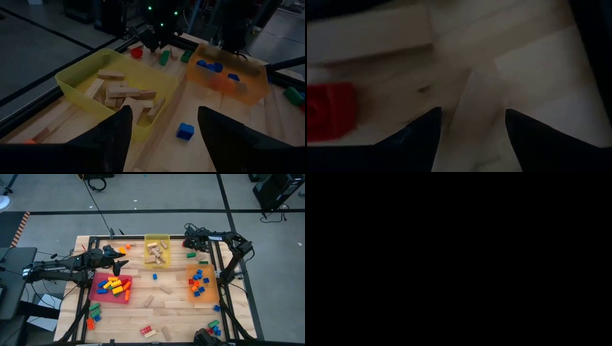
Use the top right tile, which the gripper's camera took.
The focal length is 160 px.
**Question:** Determine if the red brick located at (328,111) is positioned left of the end effector.
**Answer:** yes

**Question:** From fingertips to the pale wooden block located at (481,102), what's the distance, in cm? Roughly is fine. Leave out the unit.
**Answer:** 1

